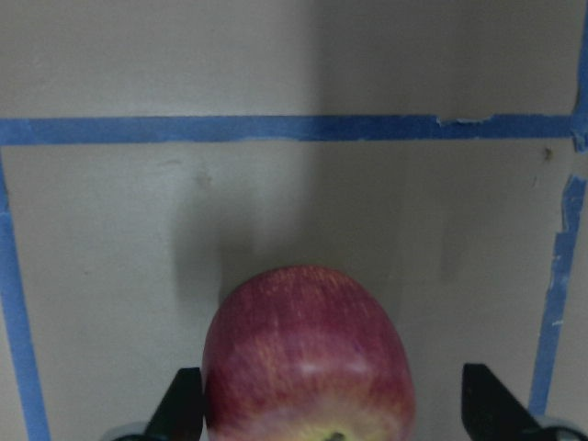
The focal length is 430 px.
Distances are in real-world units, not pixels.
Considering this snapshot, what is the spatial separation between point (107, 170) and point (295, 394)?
109mm

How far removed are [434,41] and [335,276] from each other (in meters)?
0.096

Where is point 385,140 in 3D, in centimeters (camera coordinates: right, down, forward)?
(3.5, -3.3, 16.9)

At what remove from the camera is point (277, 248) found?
0.178 metres

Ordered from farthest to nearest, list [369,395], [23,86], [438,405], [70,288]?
[438,405], [70,288], [23,86], [369,395]

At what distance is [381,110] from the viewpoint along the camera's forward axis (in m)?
0.166

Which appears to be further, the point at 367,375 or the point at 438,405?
the point at 438,405

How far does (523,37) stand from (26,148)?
19.3cm

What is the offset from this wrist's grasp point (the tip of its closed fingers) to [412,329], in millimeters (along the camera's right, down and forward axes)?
(41, -9, 34)

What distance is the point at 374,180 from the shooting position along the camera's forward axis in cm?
17.4

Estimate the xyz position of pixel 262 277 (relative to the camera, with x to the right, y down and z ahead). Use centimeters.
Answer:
(-1.3, 2.1, 16.2)

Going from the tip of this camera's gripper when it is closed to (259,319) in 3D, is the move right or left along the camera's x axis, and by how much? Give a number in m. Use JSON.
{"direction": "left", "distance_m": 0.024}

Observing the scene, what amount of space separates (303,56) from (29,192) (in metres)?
0.117

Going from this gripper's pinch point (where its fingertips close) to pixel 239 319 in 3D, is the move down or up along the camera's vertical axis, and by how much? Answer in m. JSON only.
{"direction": "up", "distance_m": 0.026}

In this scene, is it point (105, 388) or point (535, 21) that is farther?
point (105, 388)

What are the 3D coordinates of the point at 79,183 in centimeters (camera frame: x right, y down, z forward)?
(-8.4, -1.5, 16.4)

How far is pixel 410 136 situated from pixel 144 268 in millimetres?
121

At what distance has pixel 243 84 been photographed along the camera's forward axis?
159 mm

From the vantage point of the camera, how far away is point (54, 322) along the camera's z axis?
0.179 meters

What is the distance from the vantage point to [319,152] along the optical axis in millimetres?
169

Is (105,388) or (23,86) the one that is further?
(105,388)

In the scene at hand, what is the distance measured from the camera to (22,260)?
0.170m

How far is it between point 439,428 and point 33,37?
0.243 m

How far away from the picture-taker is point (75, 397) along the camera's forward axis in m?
0.189

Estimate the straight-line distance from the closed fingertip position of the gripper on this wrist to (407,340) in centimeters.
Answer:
5.3

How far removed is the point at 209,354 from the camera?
14.2 centimetres

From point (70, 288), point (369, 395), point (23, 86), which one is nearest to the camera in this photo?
point (369, 395)
